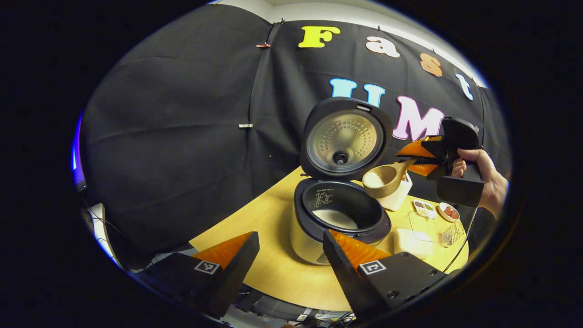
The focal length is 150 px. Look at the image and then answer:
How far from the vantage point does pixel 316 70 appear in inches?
28.61

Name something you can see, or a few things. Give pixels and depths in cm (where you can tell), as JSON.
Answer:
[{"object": "open rice cooker", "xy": [339, 218], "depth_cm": 39.4}, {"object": "wooden spoon", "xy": [385, 178]}, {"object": "table", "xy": [277, 269], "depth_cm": 25.2}]

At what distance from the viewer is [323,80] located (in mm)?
736

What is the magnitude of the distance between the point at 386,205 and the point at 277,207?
46.0 cm

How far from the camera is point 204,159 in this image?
0.684m

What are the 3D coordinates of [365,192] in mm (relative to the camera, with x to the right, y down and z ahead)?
(203, 79, 363)

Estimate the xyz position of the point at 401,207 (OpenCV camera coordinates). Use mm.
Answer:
(535, 222, 533)

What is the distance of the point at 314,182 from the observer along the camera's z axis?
0.383m

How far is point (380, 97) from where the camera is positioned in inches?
25.10

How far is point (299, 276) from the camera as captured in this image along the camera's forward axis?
235mm

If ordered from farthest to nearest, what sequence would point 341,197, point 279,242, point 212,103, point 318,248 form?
point 212,103
point 341,197
point 279,242
point 318,248

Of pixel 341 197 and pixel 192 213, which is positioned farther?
pixel 192 213

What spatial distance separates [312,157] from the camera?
0.373 metres

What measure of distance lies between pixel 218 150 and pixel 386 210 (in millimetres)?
930

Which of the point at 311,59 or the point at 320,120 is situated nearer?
the point at 320,120

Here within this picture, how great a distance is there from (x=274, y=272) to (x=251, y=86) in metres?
1.073

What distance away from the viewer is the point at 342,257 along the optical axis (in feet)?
0.279

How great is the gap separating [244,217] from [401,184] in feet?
1.947
